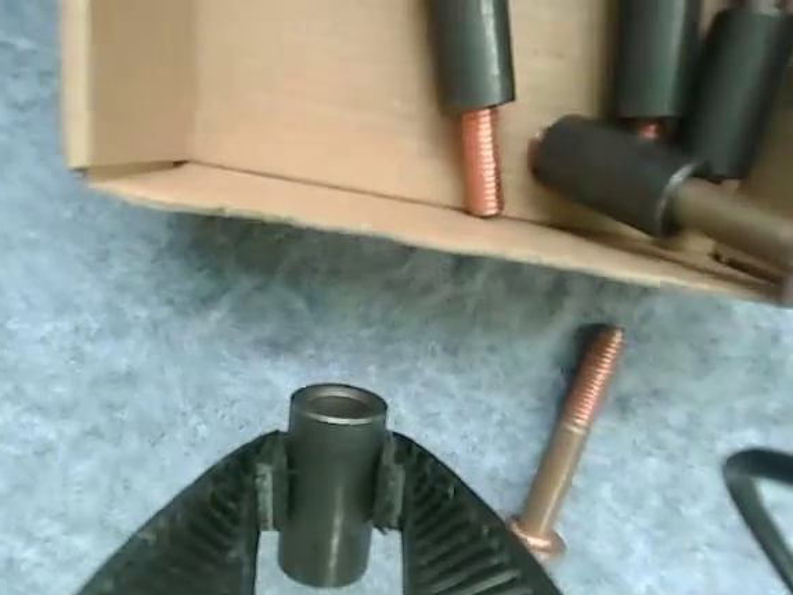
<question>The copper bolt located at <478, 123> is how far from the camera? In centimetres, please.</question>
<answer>Roughly 14 cm.</answer>
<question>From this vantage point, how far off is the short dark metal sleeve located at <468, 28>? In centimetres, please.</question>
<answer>It's roughly 13 cm from the lens.</answer>
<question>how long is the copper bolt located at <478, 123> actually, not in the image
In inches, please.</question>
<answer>Roughly 1 in.</answer>
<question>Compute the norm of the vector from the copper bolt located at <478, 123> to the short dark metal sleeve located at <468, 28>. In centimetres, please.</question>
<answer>Somewhere around 2 cm.</answer>
